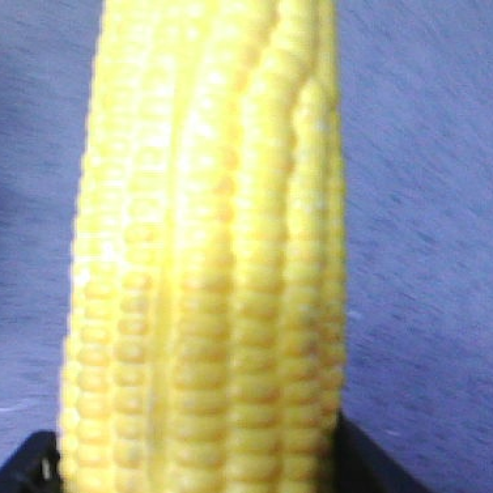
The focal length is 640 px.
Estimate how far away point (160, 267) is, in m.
0.089
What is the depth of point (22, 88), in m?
0.360
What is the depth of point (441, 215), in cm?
32.2
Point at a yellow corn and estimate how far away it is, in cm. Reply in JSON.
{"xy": [205, 340], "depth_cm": 8.7}
